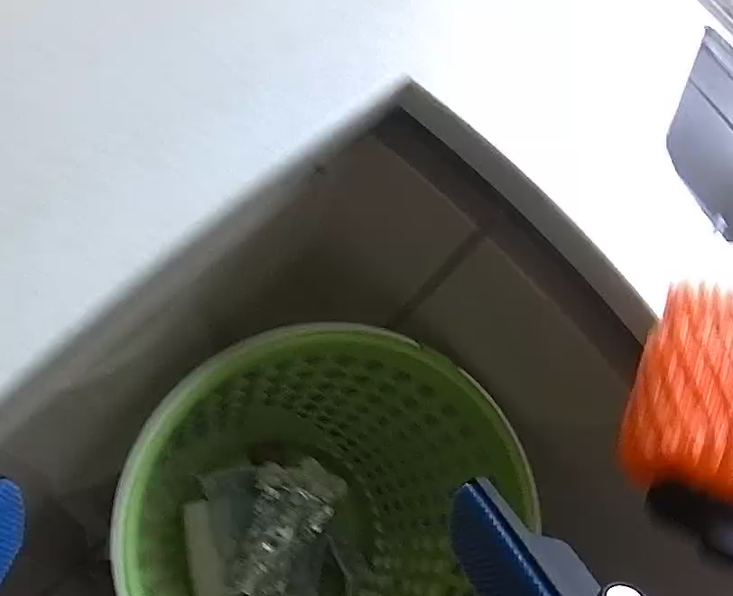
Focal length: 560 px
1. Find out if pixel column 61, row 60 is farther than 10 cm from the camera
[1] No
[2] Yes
2
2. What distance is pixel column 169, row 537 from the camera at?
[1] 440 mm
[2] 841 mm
1
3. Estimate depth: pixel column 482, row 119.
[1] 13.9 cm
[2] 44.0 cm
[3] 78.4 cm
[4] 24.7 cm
4
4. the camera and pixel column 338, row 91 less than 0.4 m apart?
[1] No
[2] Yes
2
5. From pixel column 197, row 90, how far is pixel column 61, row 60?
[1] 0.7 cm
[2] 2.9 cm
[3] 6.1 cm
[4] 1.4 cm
3
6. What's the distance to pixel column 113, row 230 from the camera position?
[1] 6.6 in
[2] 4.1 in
1
